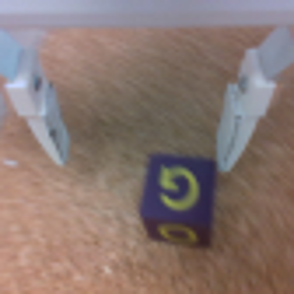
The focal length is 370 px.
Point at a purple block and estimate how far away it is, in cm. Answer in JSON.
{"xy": [176, 204], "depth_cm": 17.3}
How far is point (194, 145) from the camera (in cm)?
23.0
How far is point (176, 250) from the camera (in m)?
0.198
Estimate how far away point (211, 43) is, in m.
0.274
